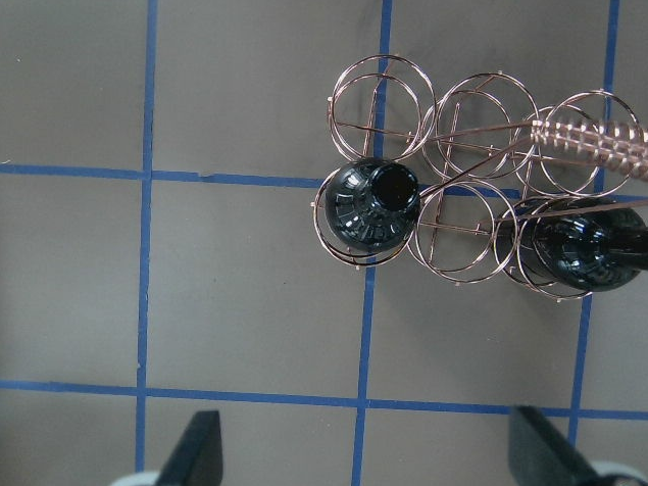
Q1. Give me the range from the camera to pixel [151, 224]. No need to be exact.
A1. about 507 mm

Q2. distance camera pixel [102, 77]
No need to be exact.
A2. about 493 mm

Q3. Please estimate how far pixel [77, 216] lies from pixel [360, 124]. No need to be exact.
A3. about 318 mm

